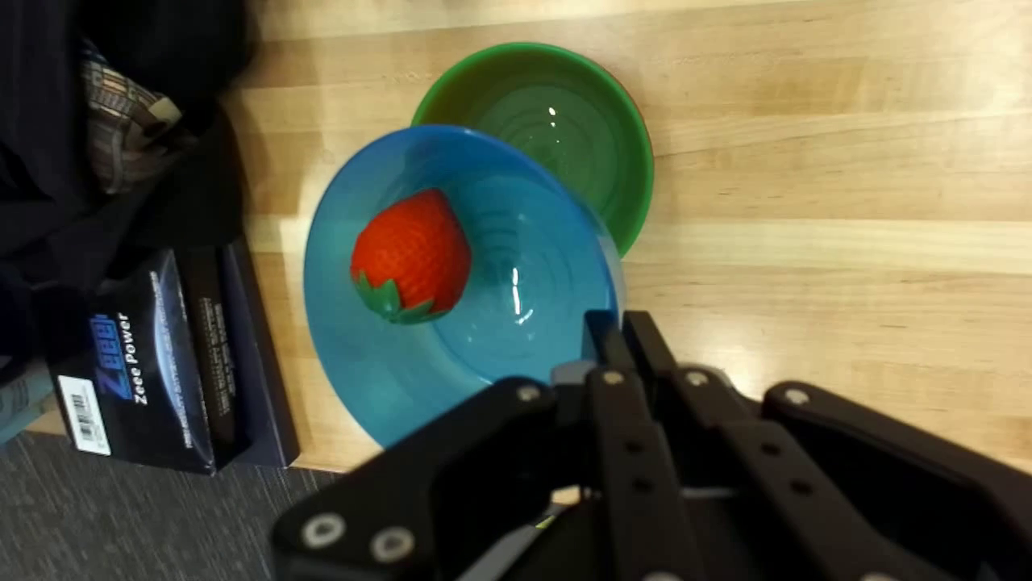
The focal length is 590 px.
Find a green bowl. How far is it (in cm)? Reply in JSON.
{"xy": [564, 137], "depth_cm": 32.1}
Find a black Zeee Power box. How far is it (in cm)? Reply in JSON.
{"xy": [137, 363], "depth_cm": 39.2}
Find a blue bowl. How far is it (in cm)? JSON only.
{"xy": [516, 234], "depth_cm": 22.1}
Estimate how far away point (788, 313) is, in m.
0.331
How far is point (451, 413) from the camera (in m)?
0.111
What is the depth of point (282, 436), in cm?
44.2
